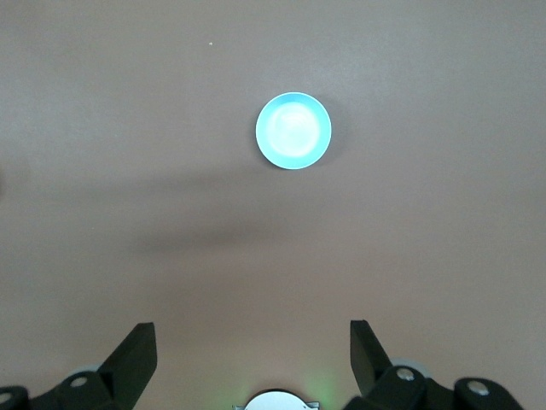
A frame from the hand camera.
depth of pixel x=233, y=117
56.3 centimetres.
In this picture, how far from the camera is pixel x=397, y=74?
53.7 centimetres.
Depth estimate for pixel x=55, y=357, please.
69.9 centimetres.
Give me the depth of pixel x=322, y=143.
55.6 centimetres.
How far into the scene is pixel x=52, y=392, counting from the camera?
10.5 centimetres.
the depth at pixel x=357, y=202?
59.3 centimetres.
Give an estimate of the distance between pixel x=357, y=202 and pixel x=55, y=357.
70.9 centimetres.
